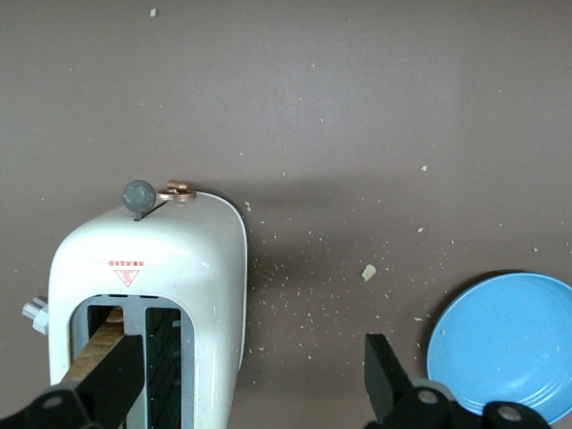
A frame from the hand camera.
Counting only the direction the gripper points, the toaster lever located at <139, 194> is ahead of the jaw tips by 10.8 cm.
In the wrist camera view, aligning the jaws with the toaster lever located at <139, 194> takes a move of 9.0 cm to the left and 5.7 cm up.
